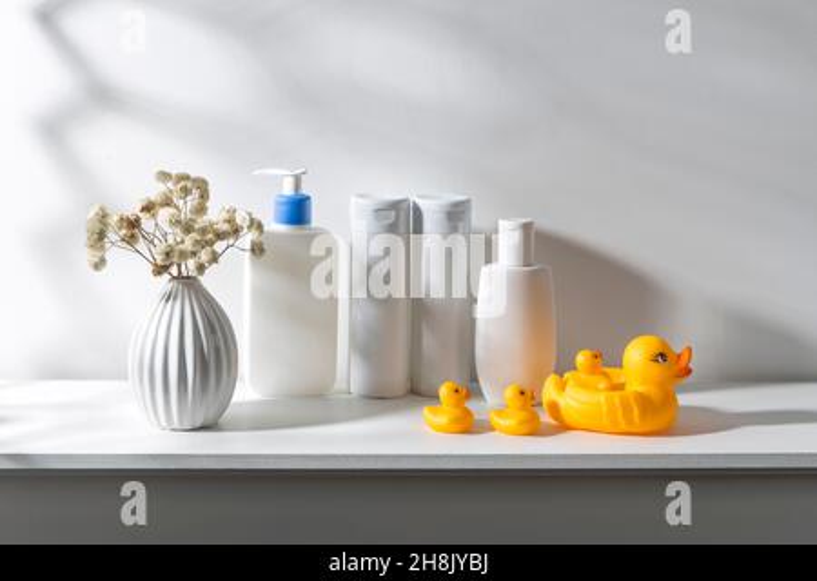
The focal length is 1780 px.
distance from camera to the dried gypsophila bouquet: 1.5 m
distance from camera to the tall white bottle at pixel (293,300): 1.5 m
distance from camera to the blue pump cap at pixel (291,198): 1.5 m
